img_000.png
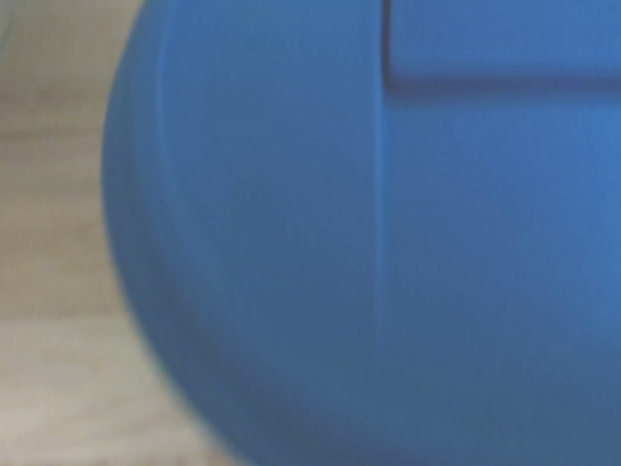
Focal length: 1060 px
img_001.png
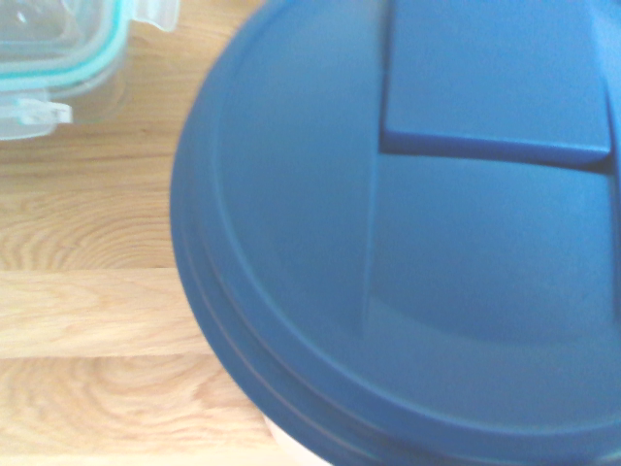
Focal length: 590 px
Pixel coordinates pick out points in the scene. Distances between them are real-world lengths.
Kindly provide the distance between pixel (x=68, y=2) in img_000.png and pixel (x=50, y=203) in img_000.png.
Roughly 99 millimetres.
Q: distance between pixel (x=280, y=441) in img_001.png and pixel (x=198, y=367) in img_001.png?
roughly 63 millimetres
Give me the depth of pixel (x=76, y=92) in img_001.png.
368 millimetres from the camera.
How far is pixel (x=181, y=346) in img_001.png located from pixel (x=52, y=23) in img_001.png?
About 213 millimetres, straight-line.
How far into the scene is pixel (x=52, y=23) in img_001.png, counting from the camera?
I'd say 366 millimetres.
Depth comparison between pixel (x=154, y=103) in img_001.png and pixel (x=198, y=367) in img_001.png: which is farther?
Pixel (x=154, y=103) in img_001.png is farther.
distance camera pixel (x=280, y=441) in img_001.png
The camera is 329 millimetres from pixel (x=280, y=441) in img_001.png.
